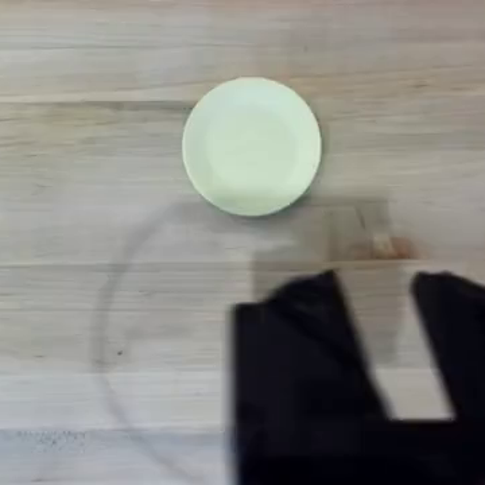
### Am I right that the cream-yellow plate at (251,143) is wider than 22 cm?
no

